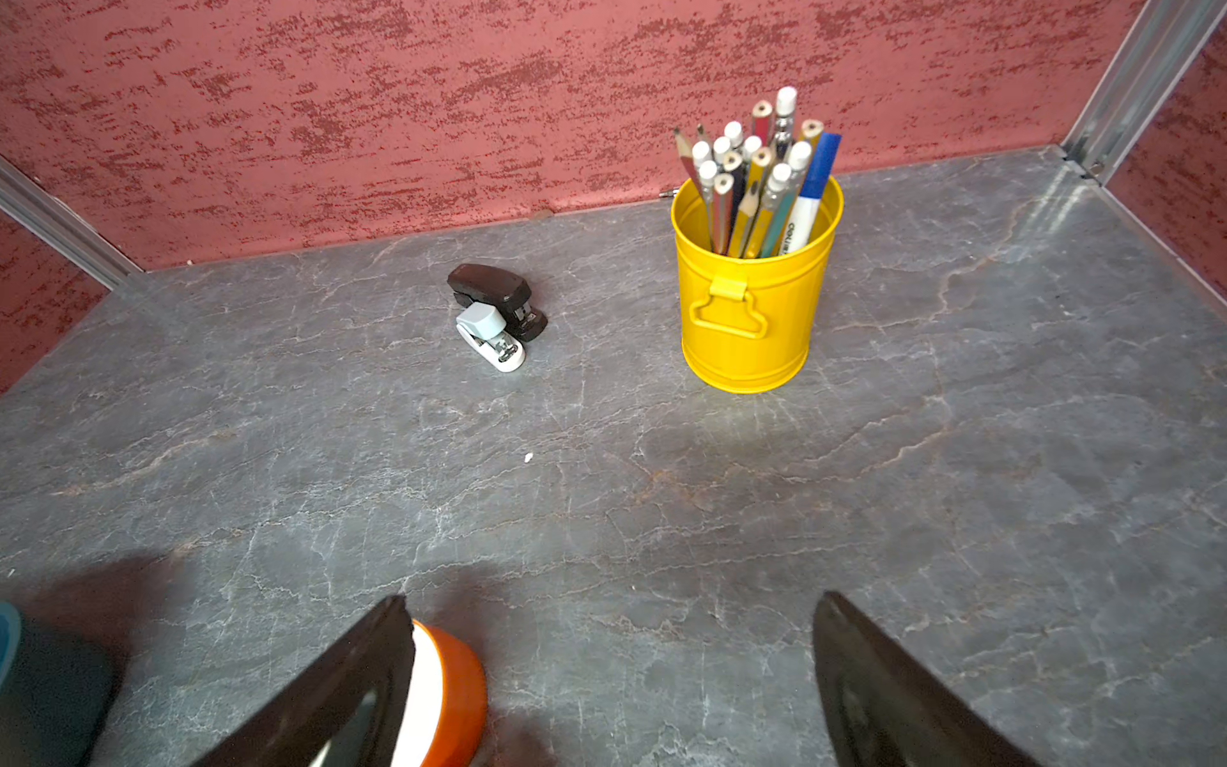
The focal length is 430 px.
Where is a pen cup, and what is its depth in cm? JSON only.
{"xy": [748, 302], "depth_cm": 23.1}
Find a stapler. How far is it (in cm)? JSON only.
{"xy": [483, 283], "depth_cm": 36.6}
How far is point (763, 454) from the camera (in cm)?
27.9
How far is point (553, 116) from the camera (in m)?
0.440
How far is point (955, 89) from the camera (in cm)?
39.7
